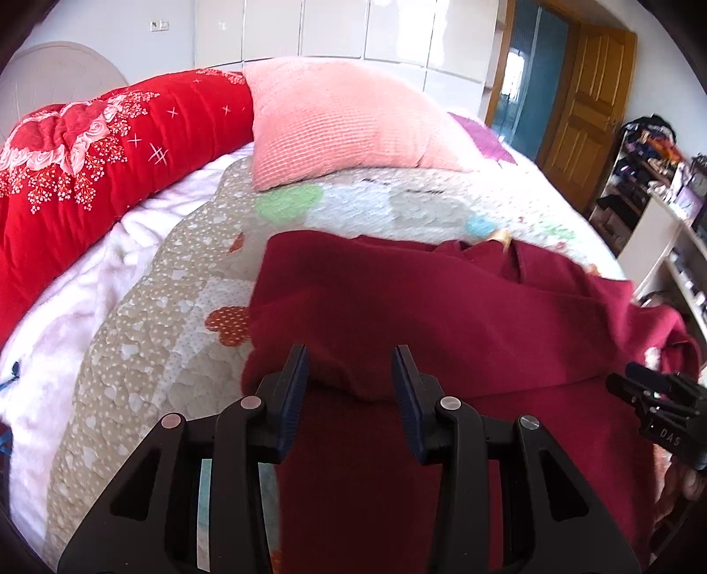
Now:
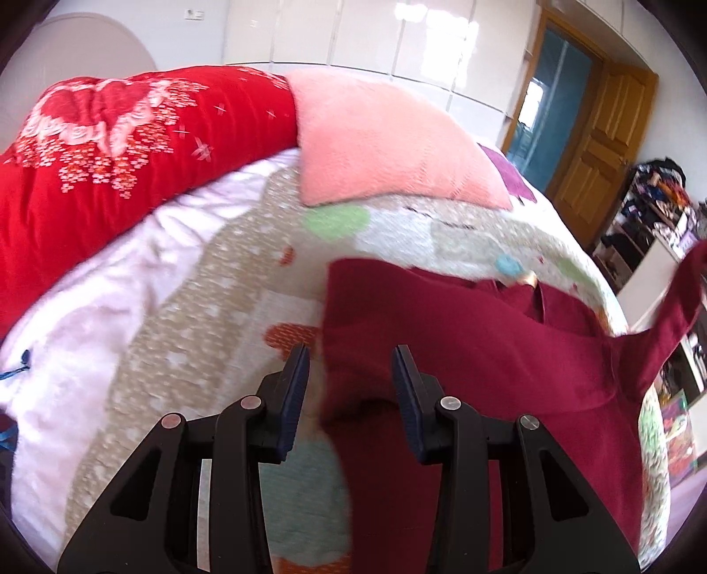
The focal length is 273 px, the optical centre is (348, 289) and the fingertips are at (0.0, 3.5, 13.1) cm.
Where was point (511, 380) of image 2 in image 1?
[483, 347]
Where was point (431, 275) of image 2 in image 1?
[383, 242]
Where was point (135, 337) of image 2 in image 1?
[96, 334]
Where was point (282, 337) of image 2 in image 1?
[222, 320]
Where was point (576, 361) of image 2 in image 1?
[565, 324]
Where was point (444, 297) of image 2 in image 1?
[397, 264]
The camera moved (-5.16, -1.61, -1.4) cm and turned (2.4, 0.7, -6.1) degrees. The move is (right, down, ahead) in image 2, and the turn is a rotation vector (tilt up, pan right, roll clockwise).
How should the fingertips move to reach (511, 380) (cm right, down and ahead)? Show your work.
Match in image 1: (483, 347)
Lens distortion: too large to triangulate
Depth ≈ 17.9 cm
Right of the camera ≈ 12.8 cm
Down from the camera ≈ 7.2 cm
Offset = (right, down, depth) - fingertips = (12.8, 7.2, 17.9) - (0.0, 3.5, 13.1) = (12.8, 3.7, 4.8) cm
Would the fingertips close on that exact spot? no
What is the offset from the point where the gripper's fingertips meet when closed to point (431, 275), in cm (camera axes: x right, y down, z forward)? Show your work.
Match in image 1: (383, 242)
Lens distortion: small
Without the rotation = (383, 242) rotated by (-2.4, -0.7, 6.1) degrees = (384, 258)
Parallax in x = 384 - 431 = -47 px
Pixels from centre = 384 - 348 = 36 px
Depth = (focal length × move right - pixels from centre × move ahead) / parallax = (273 × (-5.16) - 36 × (-1.4)) / (-47) = (-1408.68 - (-50.4)) / (-47) = -1358.28 / (-47) = 28.9 cm
Right of the camera ≈ 9.0 cm
Down from the camera ≈ -1.5 cm
Offset = (right, down, depth) - fingertips = (9.0, -1.5, 28.9) - (0.0, 3.5, 13.1) = (9.0, -5.0, 15.8) cm
Would the fingertips close on that exact spot? no
